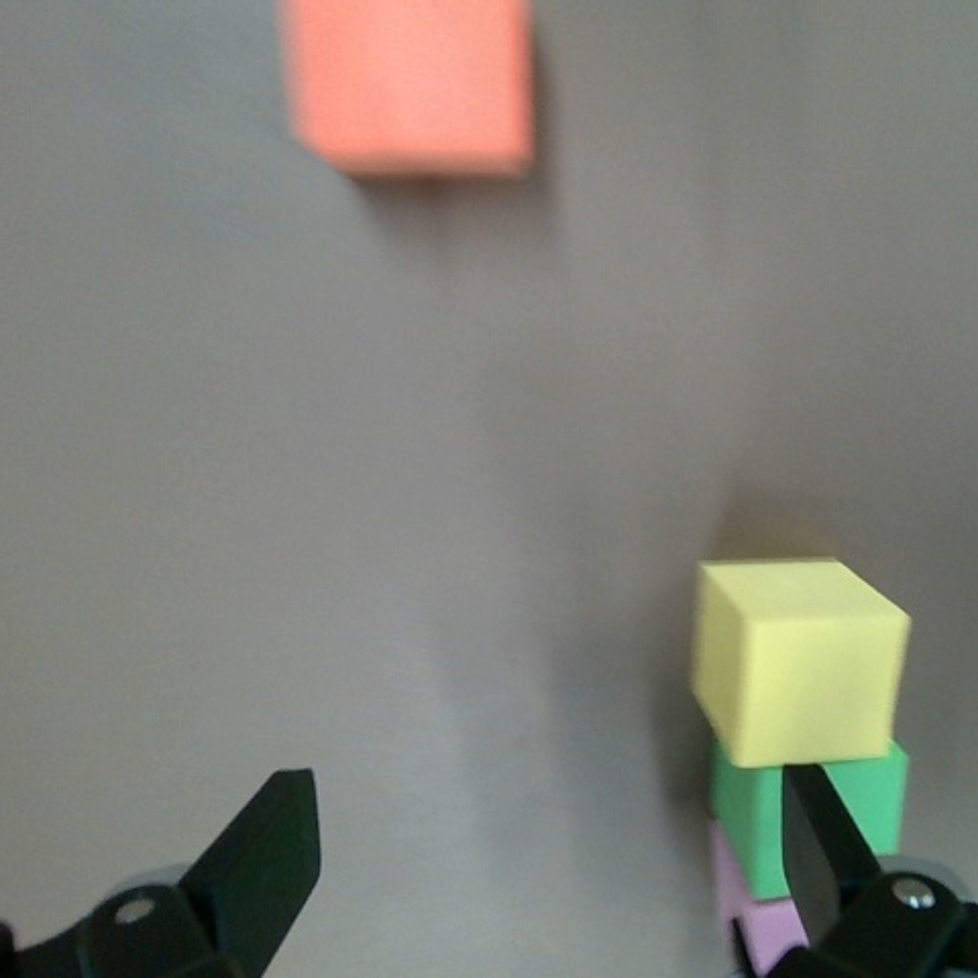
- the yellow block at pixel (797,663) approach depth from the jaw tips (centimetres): 9.8
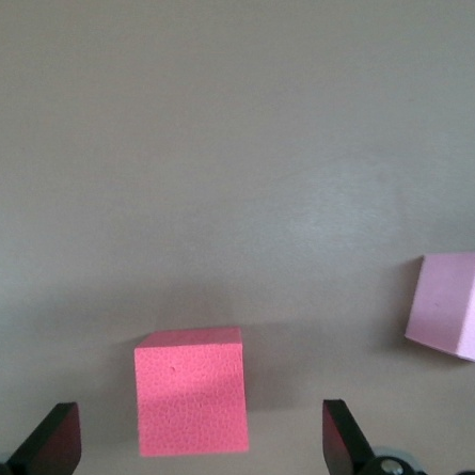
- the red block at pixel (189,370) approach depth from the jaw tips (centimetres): 5.9
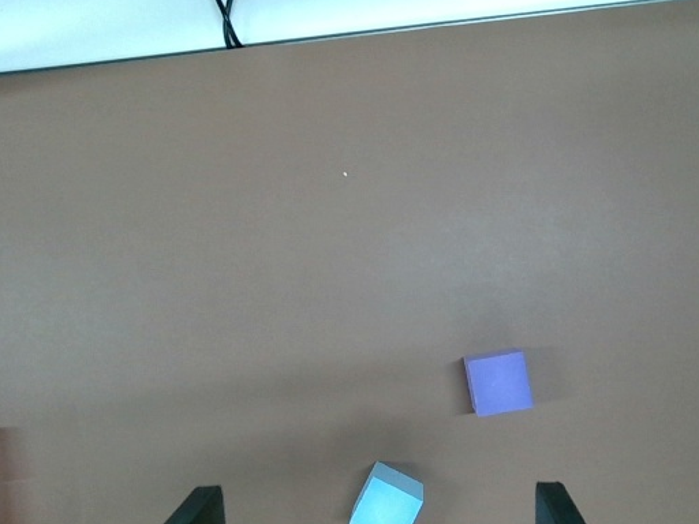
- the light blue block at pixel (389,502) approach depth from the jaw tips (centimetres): 37.1
